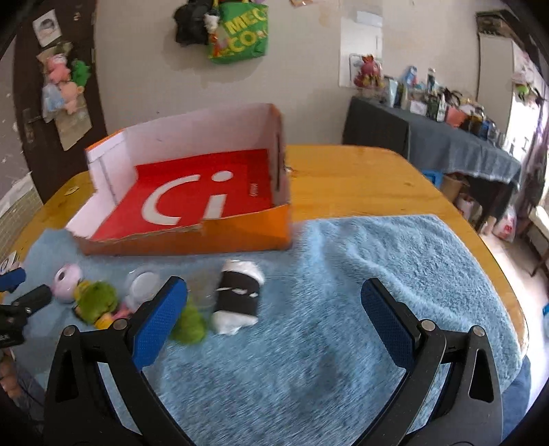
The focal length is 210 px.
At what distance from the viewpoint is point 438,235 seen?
0.20m

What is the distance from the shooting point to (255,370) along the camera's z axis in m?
0.12

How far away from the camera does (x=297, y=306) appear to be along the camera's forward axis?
153 millimetres

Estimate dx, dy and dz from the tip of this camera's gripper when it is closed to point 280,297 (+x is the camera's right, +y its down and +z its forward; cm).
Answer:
(0.4, 2.3, 3.1)

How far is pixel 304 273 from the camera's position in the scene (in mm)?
176

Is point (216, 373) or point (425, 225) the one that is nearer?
point (216, 373)

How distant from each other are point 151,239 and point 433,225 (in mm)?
308

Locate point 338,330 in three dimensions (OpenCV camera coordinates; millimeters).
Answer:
(47, 79, 135)

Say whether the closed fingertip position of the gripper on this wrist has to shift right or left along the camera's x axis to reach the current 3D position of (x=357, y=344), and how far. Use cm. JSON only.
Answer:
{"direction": "right", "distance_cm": 5.9}

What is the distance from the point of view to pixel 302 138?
131.7cm

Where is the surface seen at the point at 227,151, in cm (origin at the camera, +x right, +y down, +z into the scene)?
(-7.6, -11.5, 32.7)

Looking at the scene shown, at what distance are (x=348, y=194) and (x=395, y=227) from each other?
9.2cm

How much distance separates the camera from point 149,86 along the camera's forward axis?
0.93m

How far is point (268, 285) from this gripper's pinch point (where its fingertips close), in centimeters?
4.3

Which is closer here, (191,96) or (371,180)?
(371,180)

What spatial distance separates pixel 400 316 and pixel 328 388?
80 mm

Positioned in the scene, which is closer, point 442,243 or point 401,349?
point 401,349

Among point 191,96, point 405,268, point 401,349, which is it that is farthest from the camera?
point 191,96

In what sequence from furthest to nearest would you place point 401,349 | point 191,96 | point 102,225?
point 191,96 → point 102,225 → point 401,349

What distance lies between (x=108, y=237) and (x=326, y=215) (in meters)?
0.29

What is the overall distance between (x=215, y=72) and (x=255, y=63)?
0.24m

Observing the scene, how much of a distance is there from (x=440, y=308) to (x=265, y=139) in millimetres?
322

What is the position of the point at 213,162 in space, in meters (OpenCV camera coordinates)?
(-0.099, -0.100, 0.333)

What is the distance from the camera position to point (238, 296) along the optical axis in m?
0.14

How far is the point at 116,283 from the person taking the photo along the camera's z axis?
0.535 feet

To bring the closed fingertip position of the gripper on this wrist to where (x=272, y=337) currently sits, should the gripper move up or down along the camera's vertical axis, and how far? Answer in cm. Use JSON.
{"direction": "down", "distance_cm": 4.6}

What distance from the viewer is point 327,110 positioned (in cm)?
117.4
